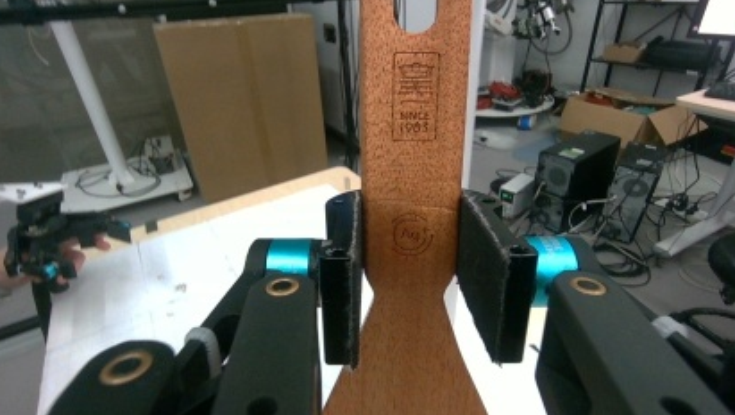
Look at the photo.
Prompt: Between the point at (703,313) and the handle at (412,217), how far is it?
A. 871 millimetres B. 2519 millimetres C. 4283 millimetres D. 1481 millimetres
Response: D

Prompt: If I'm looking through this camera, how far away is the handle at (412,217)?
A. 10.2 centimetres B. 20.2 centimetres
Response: A

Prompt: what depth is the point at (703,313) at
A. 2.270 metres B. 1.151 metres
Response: B

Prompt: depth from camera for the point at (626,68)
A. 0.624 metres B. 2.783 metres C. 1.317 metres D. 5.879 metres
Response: B

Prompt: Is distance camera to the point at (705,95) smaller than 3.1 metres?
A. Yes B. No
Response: A

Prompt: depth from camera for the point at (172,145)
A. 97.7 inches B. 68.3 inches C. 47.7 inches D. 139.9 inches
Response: A

